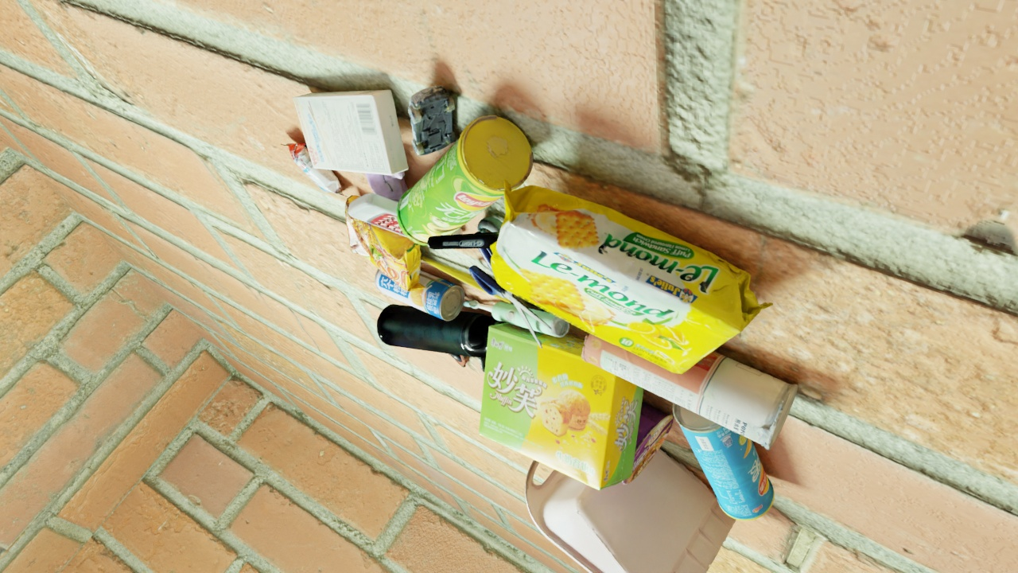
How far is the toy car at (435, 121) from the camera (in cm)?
70.0
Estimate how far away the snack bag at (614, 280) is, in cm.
67.8
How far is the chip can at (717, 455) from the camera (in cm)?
86.9
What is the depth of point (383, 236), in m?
0.972
